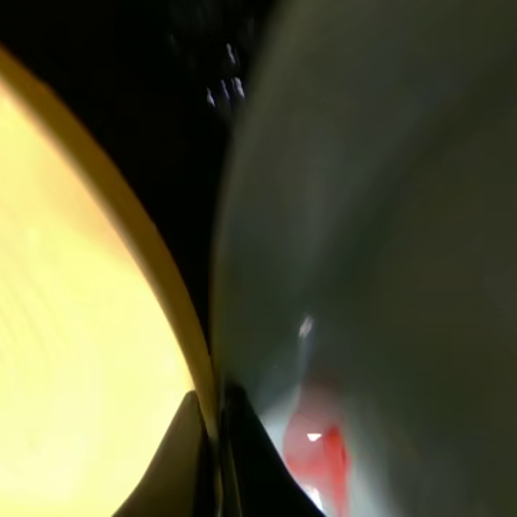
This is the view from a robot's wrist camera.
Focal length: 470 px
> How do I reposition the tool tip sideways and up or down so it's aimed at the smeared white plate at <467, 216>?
Jog 4.8 cm to the right and 4.3 cm up.
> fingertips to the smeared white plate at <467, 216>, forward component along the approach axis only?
About 0.8 cm, forward only.
